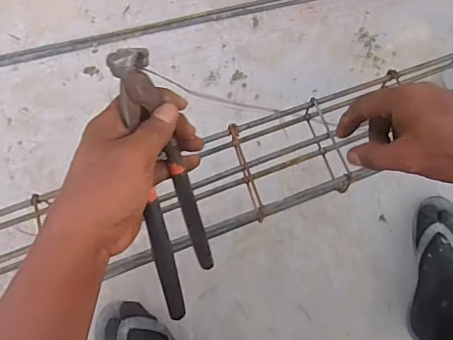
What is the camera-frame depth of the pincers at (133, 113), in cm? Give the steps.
Edge pixels: (115, 51), (185, 313)
Actual size across the view ≈ 22.1 cm
Size in pixels = √((185 - 115)² + (313 - 51)²) = 271 px
Focal length ≈ 440 px
Depth = focal length · actual size / size in pixels = 440 · 22.1 / 271 = 35.9 cm
